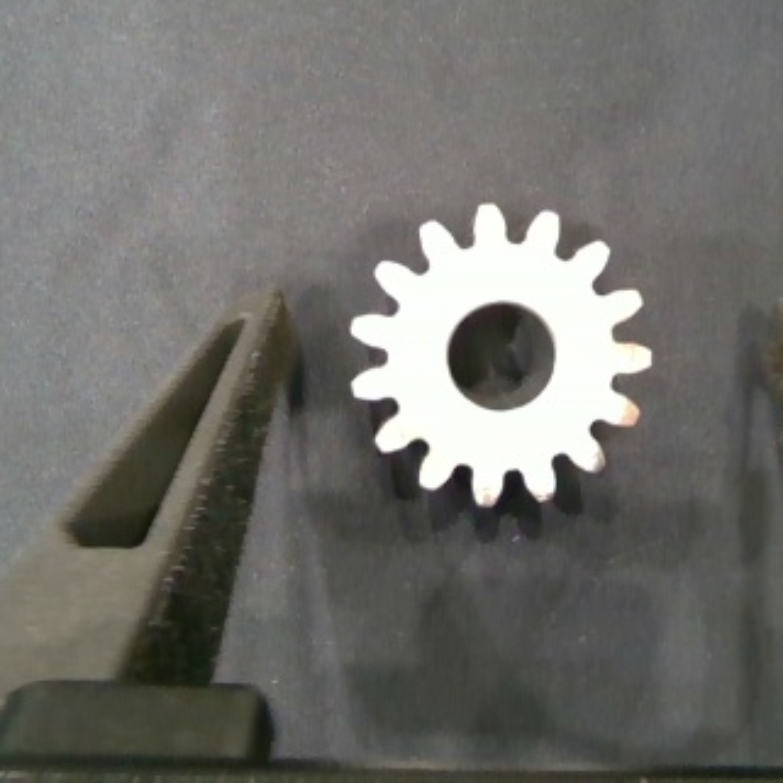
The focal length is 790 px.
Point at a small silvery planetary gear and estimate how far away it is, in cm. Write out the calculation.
Pixel: (496, 286)
Endpoints: (386, 356), (650, 356)
Size in the image = 650 - 386 = 264 px
Real size ≈ 3.6 cm
Distance = focal length × real size / size in the image = 790 × 3.6 / 264 = 10.8 cm
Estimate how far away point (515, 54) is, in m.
0.133
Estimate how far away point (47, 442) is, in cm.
13.3
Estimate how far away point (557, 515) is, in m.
0.138
